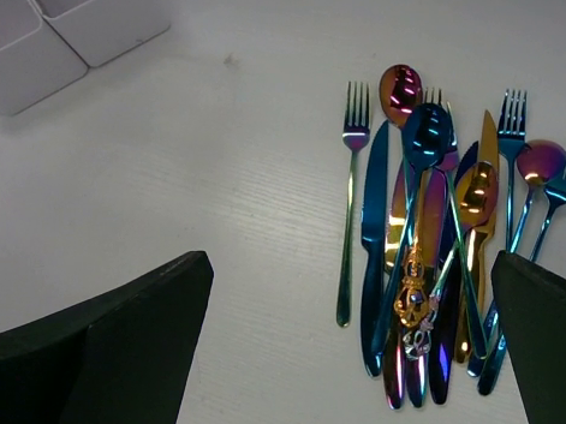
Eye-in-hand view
Which way in the image, up or down, should the robot move the lone fork at pixel (350,198) to put it at the box at pixel (58,12)?
Answer:
up
Given that the box at pixel (58,12) won't move, must the lone fork at pixel (350,198) go left or right to reach it?
Answer:
left
In the direction the gripper is pointing, would moving 200 mm take the fingertips beyond the box at pixel (58,12)? (yes/no)
Answer:
no
Does moving the gripper forward 410 mm result in the fingertips stopping short of the lone fork at pixel (350,198)? (yes/no)
Answer:
no
